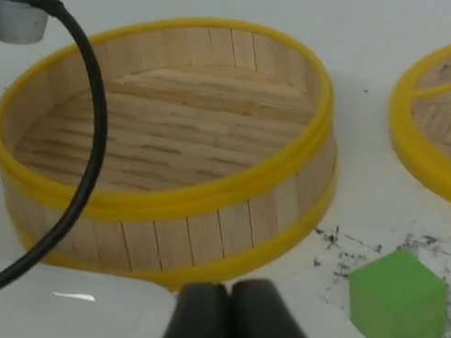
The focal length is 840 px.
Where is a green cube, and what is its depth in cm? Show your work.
Position in the image: (395, 288)
Opposite edges: (355, 325), (443, 281)
Size in pixels = √((443 − 355)² + (325 − 281)²) = 98 px
Actual size ≈ 5.1 cm
Distance = focal length × actual size / size in pixels = 840 × 5.1 / 98 = 43.7 cm
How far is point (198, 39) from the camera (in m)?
0.619
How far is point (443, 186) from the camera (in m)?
0.509
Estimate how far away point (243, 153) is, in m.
0.529
